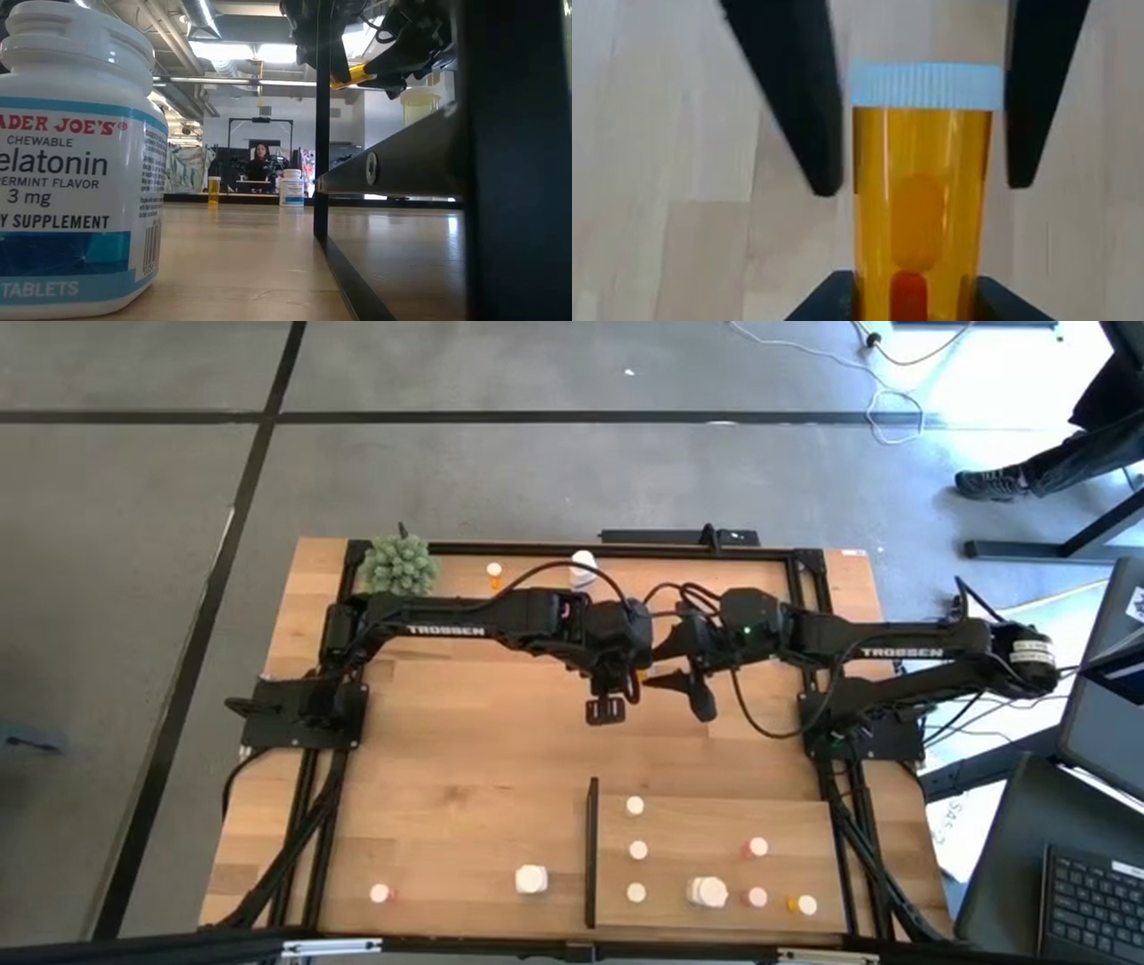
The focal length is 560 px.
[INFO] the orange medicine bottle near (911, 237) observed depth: 0.094 m
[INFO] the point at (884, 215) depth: 0.095 m
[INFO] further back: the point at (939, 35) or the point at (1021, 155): the point at (939, 35)
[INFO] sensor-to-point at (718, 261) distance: 0.304 m
